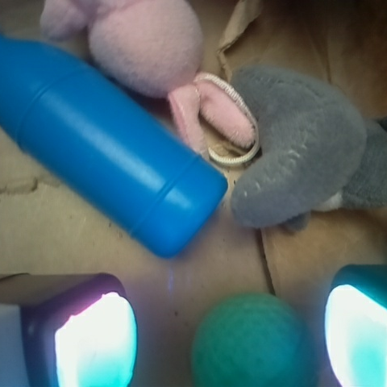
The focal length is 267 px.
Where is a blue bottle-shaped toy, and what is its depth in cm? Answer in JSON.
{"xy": [96, 137], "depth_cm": 6.8}
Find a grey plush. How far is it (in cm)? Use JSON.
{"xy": [313, 161], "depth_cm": 6.8}
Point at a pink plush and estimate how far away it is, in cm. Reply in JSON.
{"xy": [144, 40], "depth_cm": 7.2}
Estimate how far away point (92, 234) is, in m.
0.091
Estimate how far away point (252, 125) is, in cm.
9.3
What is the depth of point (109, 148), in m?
0.069
